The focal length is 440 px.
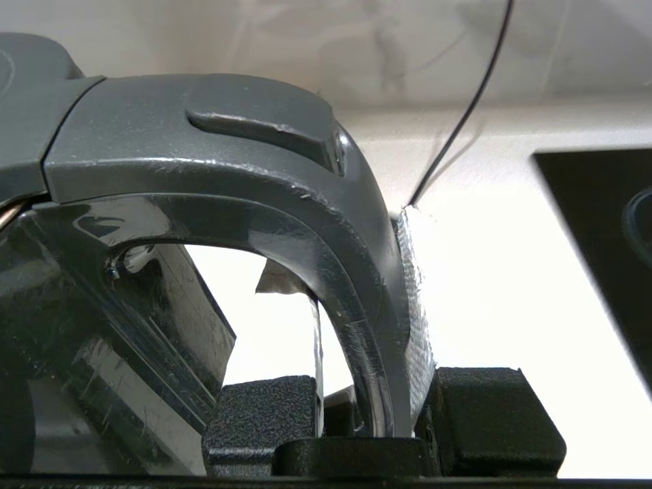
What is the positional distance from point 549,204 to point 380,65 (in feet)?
0.94

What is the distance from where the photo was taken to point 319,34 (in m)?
0.58

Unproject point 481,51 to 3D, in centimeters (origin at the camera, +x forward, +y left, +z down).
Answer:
(59.2, -20.7, -25.7)

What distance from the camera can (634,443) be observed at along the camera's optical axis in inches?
13.86

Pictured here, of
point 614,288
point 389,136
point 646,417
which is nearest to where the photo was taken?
point 646,417

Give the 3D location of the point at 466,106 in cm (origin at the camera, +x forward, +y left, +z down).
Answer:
(65.2, -20.7, -20.1)

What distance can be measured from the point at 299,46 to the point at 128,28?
0.704 ft

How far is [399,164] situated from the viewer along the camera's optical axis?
63.1 cm

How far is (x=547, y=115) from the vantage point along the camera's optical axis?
64.9 cm

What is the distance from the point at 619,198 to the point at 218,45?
1.785 feet

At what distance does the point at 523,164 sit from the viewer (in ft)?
2.01

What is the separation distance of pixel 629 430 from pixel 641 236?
9.54 inches

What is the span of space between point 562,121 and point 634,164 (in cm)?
11.4

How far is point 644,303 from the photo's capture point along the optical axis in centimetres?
44.1

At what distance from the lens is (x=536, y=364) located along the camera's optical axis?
0.40 m

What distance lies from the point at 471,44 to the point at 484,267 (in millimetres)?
304

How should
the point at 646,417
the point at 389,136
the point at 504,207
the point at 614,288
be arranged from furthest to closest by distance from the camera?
the point at 389,136
the point at 504,207
the point at 614,288
the point at 646,417

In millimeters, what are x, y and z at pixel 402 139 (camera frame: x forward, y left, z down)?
(662, -114, -156)

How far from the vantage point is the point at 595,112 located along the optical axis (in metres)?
0.65

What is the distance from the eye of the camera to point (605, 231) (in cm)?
51.2

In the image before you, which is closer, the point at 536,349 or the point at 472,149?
the point at 536,349

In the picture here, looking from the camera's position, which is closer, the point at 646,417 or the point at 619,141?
the point at 646,417

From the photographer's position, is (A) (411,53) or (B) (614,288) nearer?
(B) (614,288)
